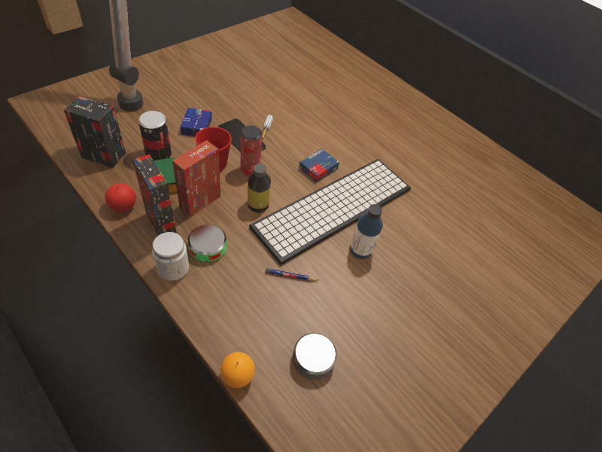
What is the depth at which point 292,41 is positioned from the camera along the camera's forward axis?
163.5 centimetres

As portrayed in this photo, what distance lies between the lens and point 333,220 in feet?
3.68

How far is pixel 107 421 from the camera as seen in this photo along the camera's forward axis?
5.129ft

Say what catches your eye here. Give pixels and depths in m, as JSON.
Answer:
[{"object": "jar", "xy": [170, 256], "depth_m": 0.916}, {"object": "box", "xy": [95, 131], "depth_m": 1.080}, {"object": "bottle", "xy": [259, 189], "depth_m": 1.063}]

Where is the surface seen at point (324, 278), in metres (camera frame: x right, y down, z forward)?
(0.054, 0.119, 1.032)

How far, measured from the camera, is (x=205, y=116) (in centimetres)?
128.9

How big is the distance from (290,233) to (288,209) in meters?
0.07

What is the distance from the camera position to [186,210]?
108.6 cm

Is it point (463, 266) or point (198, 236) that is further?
point (463, 266)

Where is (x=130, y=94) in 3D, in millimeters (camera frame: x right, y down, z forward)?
(-479, -369, 1281)

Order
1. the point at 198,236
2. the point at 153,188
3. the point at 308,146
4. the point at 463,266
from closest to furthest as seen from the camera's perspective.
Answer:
the point at 153,188 → the point at 198,236 → the point at 463,266 → the point at 308,146

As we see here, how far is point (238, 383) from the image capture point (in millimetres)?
826

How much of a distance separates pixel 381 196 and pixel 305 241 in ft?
0.84

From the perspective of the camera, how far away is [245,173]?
1.19 meters

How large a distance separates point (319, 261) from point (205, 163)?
0.34m

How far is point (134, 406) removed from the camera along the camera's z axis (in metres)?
1.60

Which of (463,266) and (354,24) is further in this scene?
(354,24)

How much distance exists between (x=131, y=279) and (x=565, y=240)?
1.58 m
